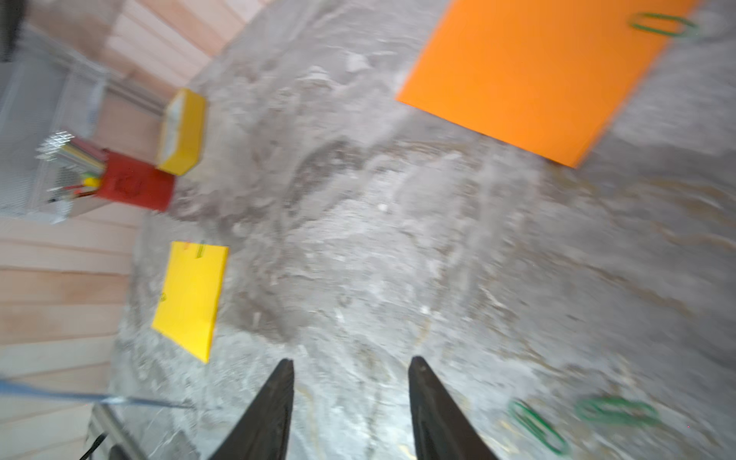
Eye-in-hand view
Is the green clip @ (607, 409)'s pixel column index in the image lower than the yellow document @ (185, 317)'s?
no
From the camera's viewpoint, would 'go right of the green paperclip @ (525, 416)' be a good hint for finding the yellow document @ (185, 317)?
no
